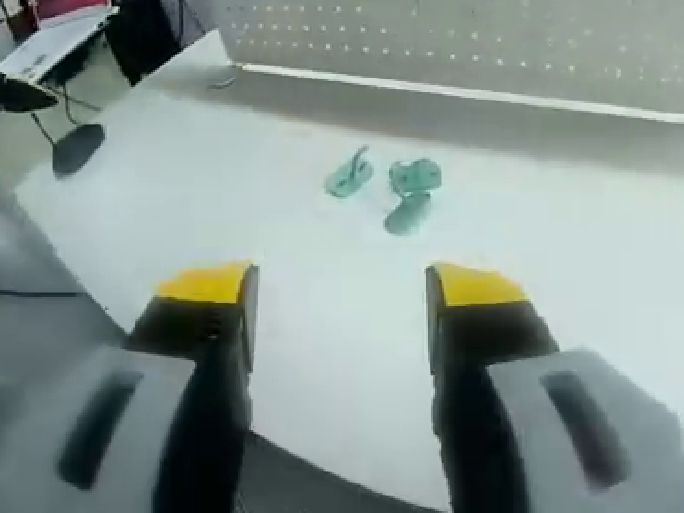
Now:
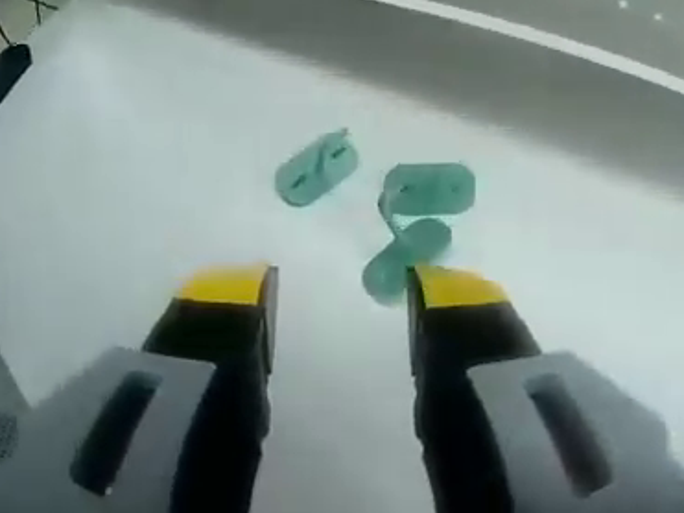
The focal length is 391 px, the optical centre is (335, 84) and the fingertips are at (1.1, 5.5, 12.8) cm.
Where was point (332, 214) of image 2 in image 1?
[364, 199]
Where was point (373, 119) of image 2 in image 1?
[381, 148]
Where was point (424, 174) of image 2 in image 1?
[414, 168]
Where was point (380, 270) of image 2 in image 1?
[397, 219]
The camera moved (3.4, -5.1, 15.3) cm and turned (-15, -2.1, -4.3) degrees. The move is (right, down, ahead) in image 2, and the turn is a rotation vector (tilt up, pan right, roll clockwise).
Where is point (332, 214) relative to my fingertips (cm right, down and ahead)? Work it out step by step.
Match in image 1: (364, 199)
Lens distortion: small
Without the rotation = (364, 199) rotated by (15, 2.1, 4.3) degrees = (372, 96)
Parallax in y = 96 - 214 = -118 px
Pixels from centre = 96 - 84 = 12 px
Depth = (focal length · move down - pixels from centre · move ahead) / parallax = (391 · (-5.1) - 12 · 15.3) / (-118) = (-1994.1 - 183.6) / (-118) = -2177.7 / (-118) = 18.5 cm
Right of the camera ≈ -0.1 cm
Down from the camera ≈ 6.4 cm
Offset = (right, down, depth) - fingertips = (-0.1, 6.4, 18.5) - (1.1, 5.5, 12.8) = (-1.2, 0.9, 5.7) cm
Would closing now pinch that exact spot? no
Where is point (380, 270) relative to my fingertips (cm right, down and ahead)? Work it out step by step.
Match in image 1: (397, 219)
Lens distortion: noticeable, but triangulation still works here
Without the rotation = (397, 219) rotated by (15, 2.1, 4.3) degrees = (402, 117)
Parallax in y = 117 - 270 = -153 px
Pixels from centre = 117 - 84 = 33 px
Depth = (focal length · move down - pixels from centre · move ahead) / parallax = (391 · (-5.1) - 33 · 15.3) / (-153) = (-1994.1 - 504.9) / (-153) = -2499 / (-153) = 16.3 cm
Right of the camera ≈ 2.1 cm
Down from the camera ≈ 8.5 cm
Offset = (right, down, depth) - fingertips = (2.1, 8.5, 16.3) - (1.1, 5.5, 12.8) = (1.0, 3.0, 3.5) cm
Would closing now pinch that exact spot? no
